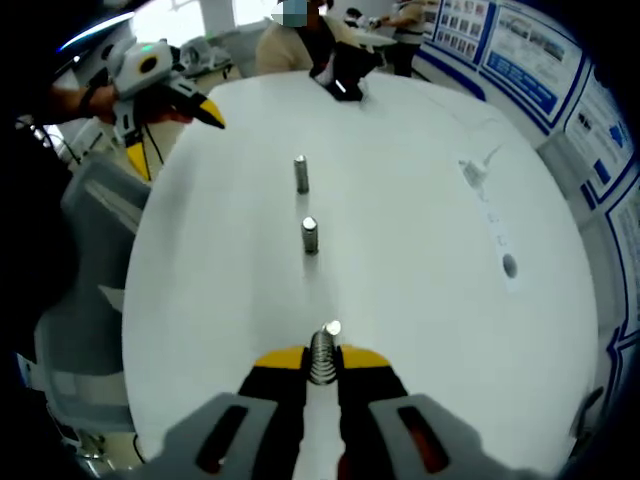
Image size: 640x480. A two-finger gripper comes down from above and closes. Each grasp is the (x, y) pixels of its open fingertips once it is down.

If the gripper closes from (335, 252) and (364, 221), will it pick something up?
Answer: No

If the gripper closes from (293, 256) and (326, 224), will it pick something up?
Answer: Yes

